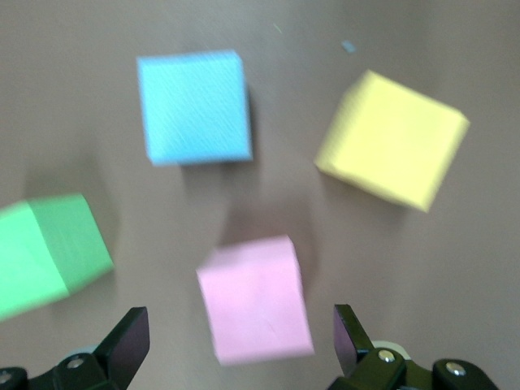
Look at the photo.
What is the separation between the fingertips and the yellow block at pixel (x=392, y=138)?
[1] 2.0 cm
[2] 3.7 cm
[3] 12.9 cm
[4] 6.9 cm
3
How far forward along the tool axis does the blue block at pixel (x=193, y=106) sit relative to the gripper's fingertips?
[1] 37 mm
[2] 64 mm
1
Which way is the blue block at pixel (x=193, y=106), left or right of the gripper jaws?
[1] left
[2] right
1
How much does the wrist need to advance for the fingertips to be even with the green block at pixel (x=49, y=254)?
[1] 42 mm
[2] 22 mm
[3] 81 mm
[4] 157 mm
1
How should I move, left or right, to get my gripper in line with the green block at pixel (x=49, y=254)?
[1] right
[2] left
2
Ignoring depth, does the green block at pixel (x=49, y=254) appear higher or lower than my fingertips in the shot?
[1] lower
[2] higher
2
